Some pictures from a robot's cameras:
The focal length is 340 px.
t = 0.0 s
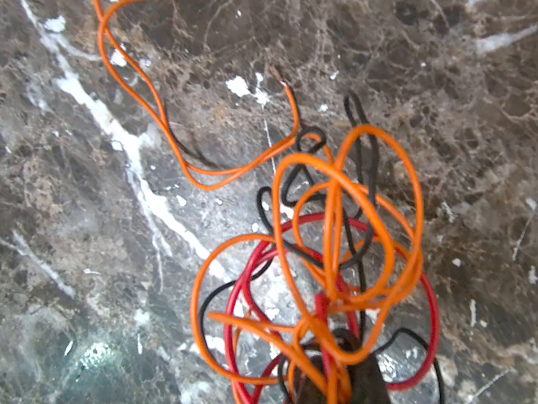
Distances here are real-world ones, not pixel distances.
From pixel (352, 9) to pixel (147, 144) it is 4 inches.
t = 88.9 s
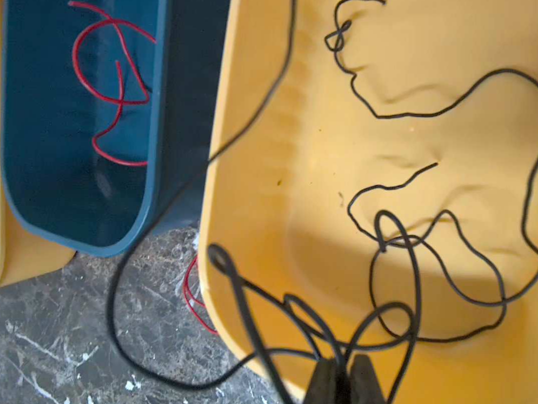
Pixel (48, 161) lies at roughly 12 inches from the camera.
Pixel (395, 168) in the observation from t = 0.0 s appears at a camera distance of 5 inches.
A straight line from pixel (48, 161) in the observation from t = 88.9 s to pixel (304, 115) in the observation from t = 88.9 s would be 9 inches long.
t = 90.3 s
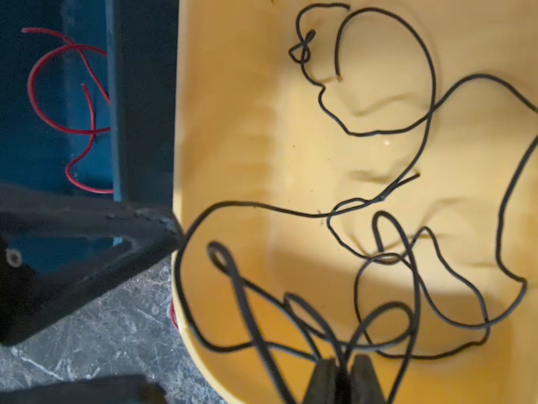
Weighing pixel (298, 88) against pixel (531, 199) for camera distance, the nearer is pixel (531, 199).
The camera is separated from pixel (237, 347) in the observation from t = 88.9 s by 7 inches.
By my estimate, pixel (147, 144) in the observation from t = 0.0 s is 7 inches from the camera.
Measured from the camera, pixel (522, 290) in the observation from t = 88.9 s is 5 inches away.
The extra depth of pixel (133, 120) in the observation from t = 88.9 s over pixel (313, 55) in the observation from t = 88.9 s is 4 inches.
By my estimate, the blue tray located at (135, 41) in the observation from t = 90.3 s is 8 inches from the camera.
